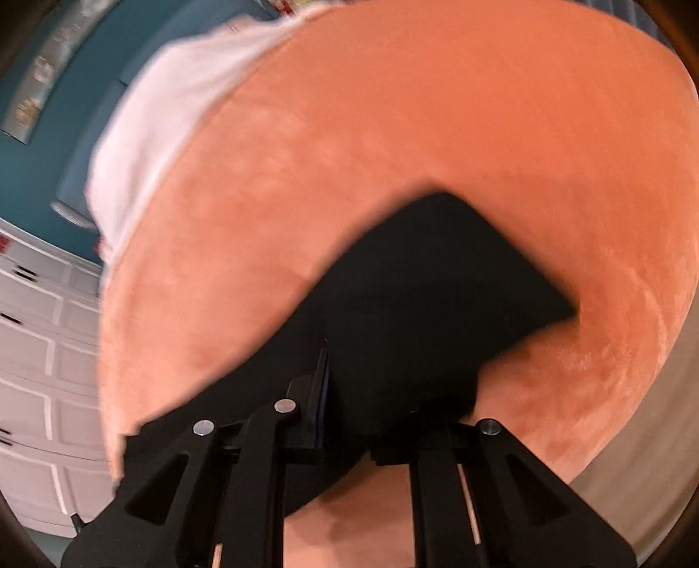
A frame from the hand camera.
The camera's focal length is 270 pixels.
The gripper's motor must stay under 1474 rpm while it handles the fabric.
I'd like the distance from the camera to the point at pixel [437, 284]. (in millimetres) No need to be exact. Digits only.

118

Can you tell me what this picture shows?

A black gripper is at a piece of black fabric over a soft orange cover, with white drawer fronts and a teal wall in the background.

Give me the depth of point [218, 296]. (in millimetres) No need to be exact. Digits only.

259

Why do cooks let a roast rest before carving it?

Resting lets the juices settle back into the meat so that less runs out when it is cut.

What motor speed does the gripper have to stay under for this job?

It has to stay under 1474 rpm.

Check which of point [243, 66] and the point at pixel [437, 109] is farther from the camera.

point [243, 66]

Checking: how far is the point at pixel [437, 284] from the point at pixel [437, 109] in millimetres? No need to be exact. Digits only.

158

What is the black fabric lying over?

The black fabric is over a soft orange cover.

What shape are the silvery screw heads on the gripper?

Round

